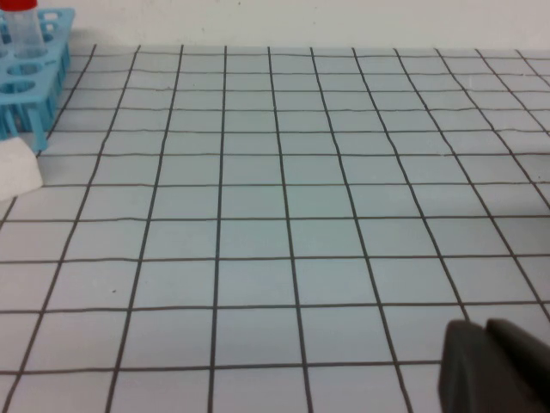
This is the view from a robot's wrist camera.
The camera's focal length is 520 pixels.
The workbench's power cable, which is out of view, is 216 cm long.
Input: Give the depth of the point at (52, 356) relative to the camera. (in centimeters) Number only.
Output: 25.8
Input: Say which is more distant from the camera: the point at (174, 163) or the point at (384, 71).
Output: point at (384, 71)
Input: Give the depth of the rack @ (34, 95) relative to the camera. (in centimeters) Number only.
Output: 36.2
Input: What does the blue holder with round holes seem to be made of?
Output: Plastic
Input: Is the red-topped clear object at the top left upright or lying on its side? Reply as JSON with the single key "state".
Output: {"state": "upright"}
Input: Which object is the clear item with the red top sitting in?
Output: The blue rack with holes
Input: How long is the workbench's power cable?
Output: The workbench's power cable is 216 cm long.
